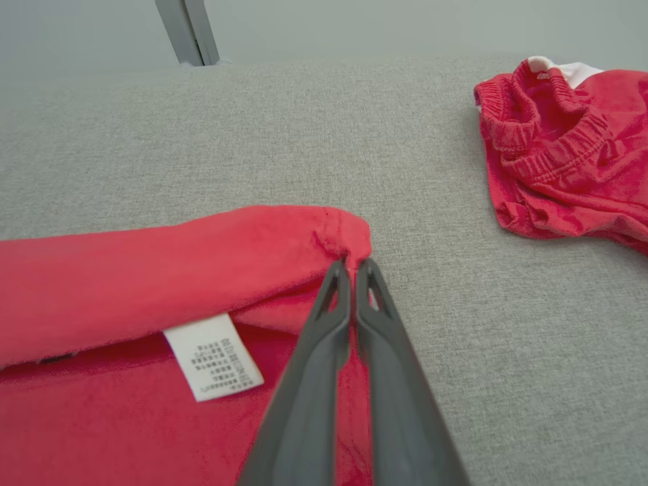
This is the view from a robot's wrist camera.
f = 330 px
Which of these is closer to the viewer: the cushion at (x=178, y=135) or pixel (x=16, y=218)? Tell me briefly. Pixel (x=16, y=218), I think.
Does the camera see pixel (x=418, y=385) at a greater distance than the shorts at (x=617, y=168)? no
The label at (x=211, y=357) is how far from the camera? Tell me briefly. About 11.6 cm from the camera.
